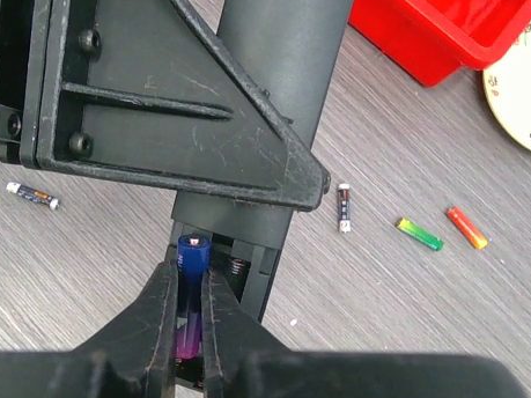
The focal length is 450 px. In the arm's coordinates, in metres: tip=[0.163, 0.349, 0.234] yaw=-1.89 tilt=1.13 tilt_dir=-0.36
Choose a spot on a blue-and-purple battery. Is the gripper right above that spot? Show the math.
Blue-and-purple battery: pixel (192, 263)
Spot straight below the gripper: (189, 276)
Gap right in the picture: about -0.001 m
Gap up in the picture: about 0.003 m
Picture right, in the arm's axes = (cos(yaw), sin(yaw)) = (cos(-1.89), sin(-1.89)) = (-0.314, -0.949)
Picture up, in the arm's axes = (-sin(yaw), cos(yaw)) = (0.949, -0.314)
Move = gap right * picture right + gap up * picture up = -0.001 * (-0.314, -0.949) + 0.003 * (0.949, -0.314) = (0.003, 0.000) m
Goal = tip + move = (0.163, 0.349) + (0.003, 0.000) = (0.166, 0.349) m
Distance to move = sqrt(0.003^2 + 0.000^2) = 0.003 m
Lined up (within 0.02 m)? 0.003 < 0.02, so yes
